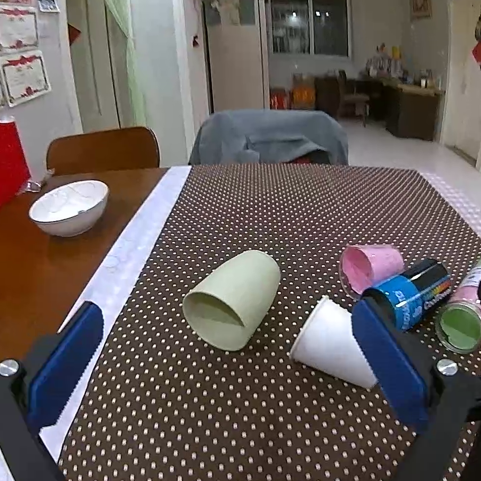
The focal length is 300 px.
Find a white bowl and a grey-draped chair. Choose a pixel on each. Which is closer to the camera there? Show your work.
White bowl: at (69, 207), depth ≈ 56.8 cm
Grey-draped chair: at (268, 137), depth ≈ 94.1 cm
Comparison: 56.8 < 94.1
Answer: white bowl
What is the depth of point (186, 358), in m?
0.294
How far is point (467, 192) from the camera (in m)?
2.038
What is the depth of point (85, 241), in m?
0.497
